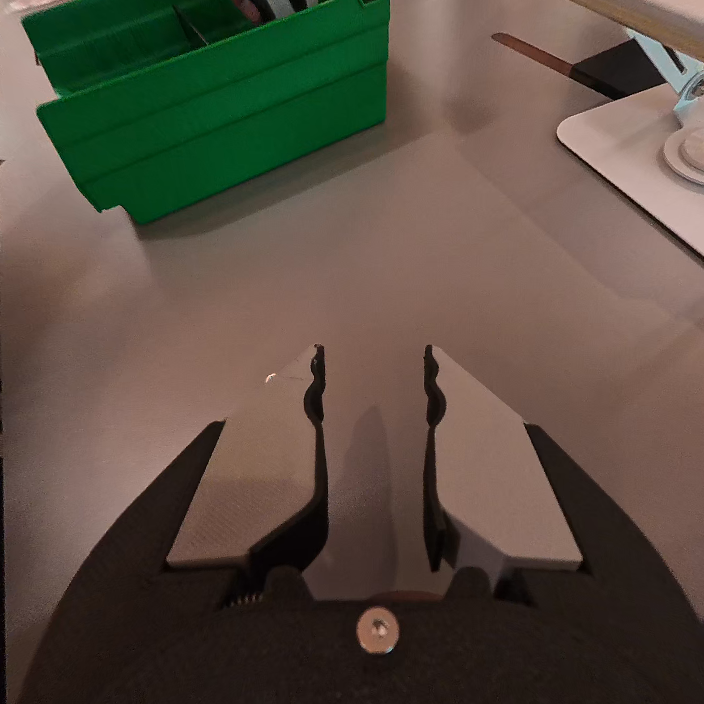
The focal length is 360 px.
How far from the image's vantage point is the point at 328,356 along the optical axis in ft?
0.813

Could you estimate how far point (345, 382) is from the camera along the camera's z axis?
0.234 meters

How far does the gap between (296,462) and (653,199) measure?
34.0cm

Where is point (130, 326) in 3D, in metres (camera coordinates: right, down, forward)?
(-0.169, -0.017, 0.293)

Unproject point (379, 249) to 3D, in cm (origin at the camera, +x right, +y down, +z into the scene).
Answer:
(2.3, -8.0, 29.5)

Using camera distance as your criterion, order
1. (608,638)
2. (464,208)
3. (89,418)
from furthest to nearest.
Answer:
(464,208), (89,418), (608,638)

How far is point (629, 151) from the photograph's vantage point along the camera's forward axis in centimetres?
30.5

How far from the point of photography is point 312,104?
0.346 meters

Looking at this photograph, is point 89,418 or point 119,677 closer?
point 119,677

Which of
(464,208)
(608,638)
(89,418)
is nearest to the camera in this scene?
(608,638)

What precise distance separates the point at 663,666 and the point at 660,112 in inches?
17.77

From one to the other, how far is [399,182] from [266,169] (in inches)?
5.20

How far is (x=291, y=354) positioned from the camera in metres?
0.254

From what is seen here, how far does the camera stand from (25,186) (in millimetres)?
429

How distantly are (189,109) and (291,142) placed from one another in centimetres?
9.0

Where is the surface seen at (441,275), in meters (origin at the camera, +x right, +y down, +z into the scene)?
(0.068, -0.055, 0.270)

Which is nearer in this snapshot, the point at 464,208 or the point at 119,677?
the point at 119,677

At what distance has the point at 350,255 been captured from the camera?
297 mm

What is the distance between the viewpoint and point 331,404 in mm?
227

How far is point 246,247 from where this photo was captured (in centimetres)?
32.2

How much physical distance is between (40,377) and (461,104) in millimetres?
452

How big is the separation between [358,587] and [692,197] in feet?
1.175
